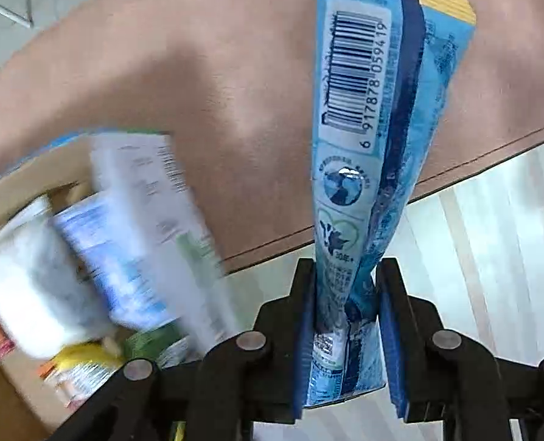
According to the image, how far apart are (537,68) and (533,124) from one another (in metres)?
0.047

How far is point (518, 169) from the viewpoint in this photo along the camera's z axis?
9.48 inches

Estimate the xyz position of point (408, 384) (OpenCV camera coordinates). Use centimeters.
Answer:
(2.6, 3.4, 6.7)

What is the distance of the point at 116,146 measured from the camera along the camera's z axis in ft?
0.566

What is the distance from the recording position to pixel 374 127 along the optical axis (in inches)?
3.00

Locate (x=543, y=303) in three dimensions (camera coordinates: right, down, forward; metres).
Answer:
(0.237, 0.085, 0.267)

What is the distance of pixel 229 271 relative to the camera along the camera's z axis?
270 millimetres

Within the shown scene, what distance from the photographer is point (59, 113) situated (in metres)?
0.252

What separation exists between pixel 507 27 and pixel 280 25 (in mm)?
175

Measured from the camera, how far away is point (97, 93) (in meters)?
0.246

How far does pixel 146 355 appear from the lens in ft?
0.789

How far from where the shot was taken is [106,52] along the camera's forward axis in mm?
239

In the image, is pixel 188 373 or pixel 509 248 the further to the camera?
pixel 509 248

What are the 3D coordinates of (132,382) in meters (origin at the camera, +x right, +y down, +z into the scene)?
(-0.030, 0.034, 0.069)

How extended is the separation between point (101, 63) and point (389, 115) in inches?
9.67

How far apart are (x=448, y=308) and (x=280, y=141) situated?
0.186 meters

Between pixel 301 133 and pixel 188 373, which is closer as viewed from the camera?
pixel 188 373

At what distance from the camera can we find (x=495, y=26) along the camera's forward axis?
21.6cm

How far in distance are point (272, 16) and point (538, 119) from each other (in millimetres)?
220

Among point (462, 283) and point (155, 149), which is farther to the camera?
point (462, 283)
